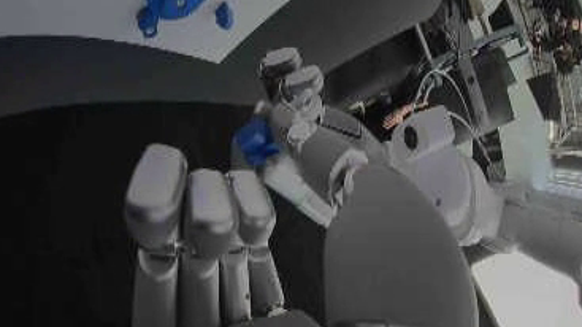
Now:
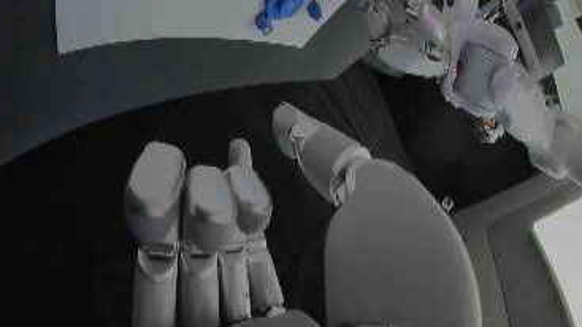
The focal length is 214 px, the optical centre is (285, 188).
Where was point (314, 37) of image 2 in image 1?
[234, 52]
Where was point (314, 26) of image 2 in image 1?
[227, 36]
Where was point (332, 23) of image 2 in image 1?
[257, 37]
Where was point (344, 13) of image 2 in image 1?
[271, 28]
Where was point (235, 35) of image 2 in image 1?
[116, 36]
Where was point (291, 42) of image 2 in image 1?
[196, 53]
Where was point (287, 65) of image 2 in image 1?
[205, 82]
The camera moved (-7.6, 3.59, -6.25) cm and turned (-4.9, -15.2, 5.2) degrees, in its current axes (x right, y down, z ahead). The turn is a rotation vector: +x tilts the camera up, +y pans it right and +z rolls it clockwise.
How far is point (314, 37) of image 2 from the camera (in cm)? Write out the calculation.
In image 1: (234, 52)
Lens distortion: too large to triangulate
Estimated depth ≈ 40.5 cm
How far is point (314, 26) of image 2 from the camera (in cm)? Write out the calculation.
In image 1: (227, 36)
Lens distortion: too large to triangulate
Estimated depth ≈ 35.1 cm
